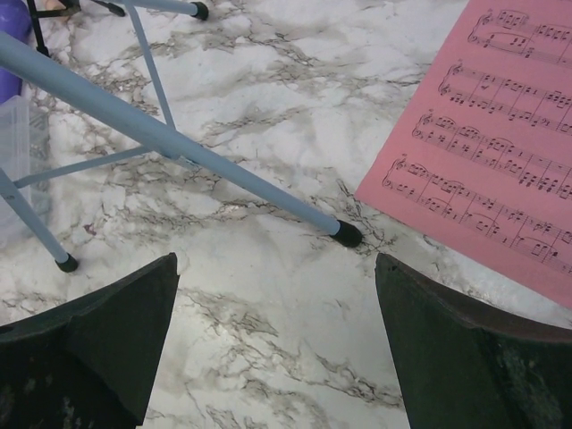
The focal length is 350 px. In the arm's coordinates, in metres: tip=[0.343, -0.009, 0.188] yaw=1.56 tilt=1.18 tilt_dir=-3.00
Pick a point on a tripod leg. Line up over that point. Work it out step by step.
Tripod leg: pixel (11, 194)
Going straight down, the gripper lands at: (354, 290)
Error right in the image ≈ -0.272 m
Error up in the image ≈ 0.085 m
Image right, in the arm's axes = (cos(yaw), sin(yaw)) = (cos(1.56), sin(1.56)) = (0.011, 1.000)
Image up, in the arm's axes = (-sin(yaw), cos(yaw)) = (-1.000, 0.011)
Move = error right × image right + error up × image up = -0.272 × (0.011, 1.000) + 0.085 × (-1.000, 0.011) = (-0.088, -0.271) m
Target = tip + move = (0.343, -0.009) + (-0.088, -0.271) = (0.255, -0.280) m
Distance to move = √((-0.088)² + (-0.271)²) = 0.285 m
Lined up before moving (within 0.02 m)? 0.285 ≥ 0.02, so no
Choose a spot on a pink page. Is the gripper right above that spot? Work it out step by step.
Pink page: pixel (471, 169)
Going straight down, the gripper lands at: (354, 290)
Error right in the image ≈ 0.106 m
Error up in the image ≈ 0.095 m
Image right, in the arm's axes = (cos(yaw), sin(yaw)) = (cos(1.56), sin(1.56)) = (0.011, 1.000)
Image up, in the arm's axes = (-sin(yaw), cos(yaw)) = (-1.000, 0.011)
Move = error right × image right + error up × image up = 0.106 × (0.011, 1.000) + 0.095 × (-1.000, 0.011) = (-0.094, 0.107) m
Target = tip + move = (0.343, -0.009) + (-0.094, 0.107) = (0.249, 0.098) m
Distance to move = √((-0.094)² + 0.107²) = 0.142 m
Lined up (within 0.02 m)? 0.142 ≥ 0.02, so no
